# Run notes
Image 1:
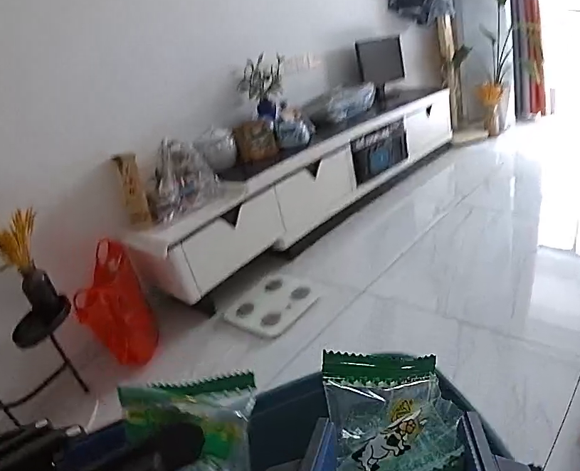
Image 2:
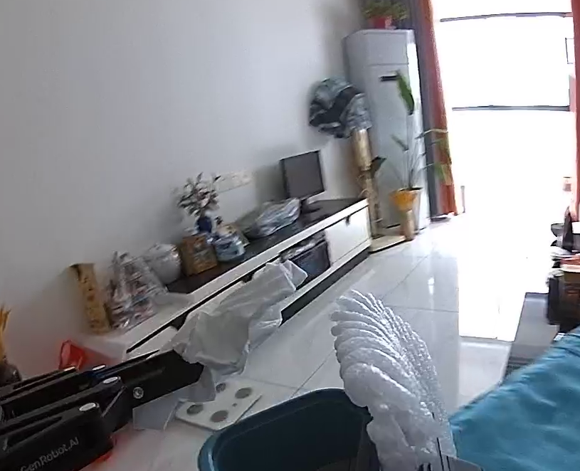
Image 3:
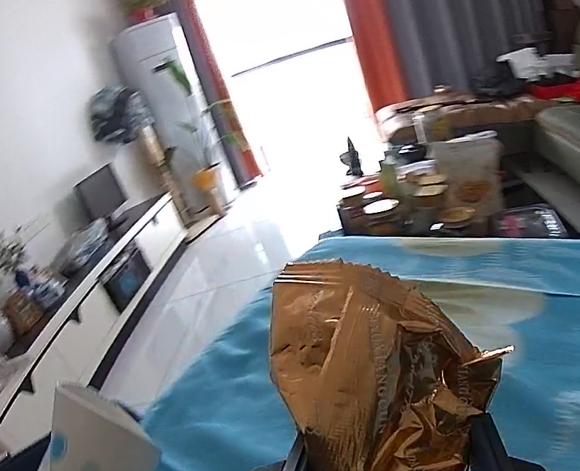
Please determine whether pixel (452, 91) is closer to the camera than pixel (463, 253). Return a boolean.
false
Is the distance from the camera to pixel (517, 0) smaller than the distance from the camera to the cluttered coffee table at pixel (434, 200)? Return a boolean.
false
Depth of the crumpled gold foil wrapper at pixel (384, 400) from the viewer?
approximately 0.09m
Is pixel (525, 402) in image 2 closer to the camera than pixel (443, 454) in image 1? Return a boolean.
false
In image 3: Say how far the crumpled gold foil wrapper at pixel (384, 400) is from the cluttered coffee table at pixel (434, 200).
approximately 0.99m
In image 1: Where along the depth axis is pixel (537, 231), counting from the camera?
approximately 1.70m
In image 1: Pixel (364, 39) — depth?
approximately 2.55m
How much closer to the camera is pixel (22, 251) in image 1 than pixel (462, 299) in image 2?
1.05m
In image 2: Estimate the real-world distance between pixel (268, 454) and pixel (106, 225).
approximately 1.73m
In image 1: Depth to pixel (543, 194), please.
approximately 2.03m
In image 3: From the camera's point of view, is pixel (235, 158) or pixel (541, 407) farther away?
pixel (235, 158)
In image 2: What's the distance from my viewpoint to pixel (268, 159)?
approximately 2.93m
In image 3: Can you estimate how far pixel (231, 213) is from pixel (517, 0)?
approximately 3.08m
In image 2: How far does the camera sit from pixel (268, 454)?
approximately 0.46m
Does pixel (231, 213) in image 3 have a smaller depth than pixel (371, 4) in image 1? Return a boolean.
false
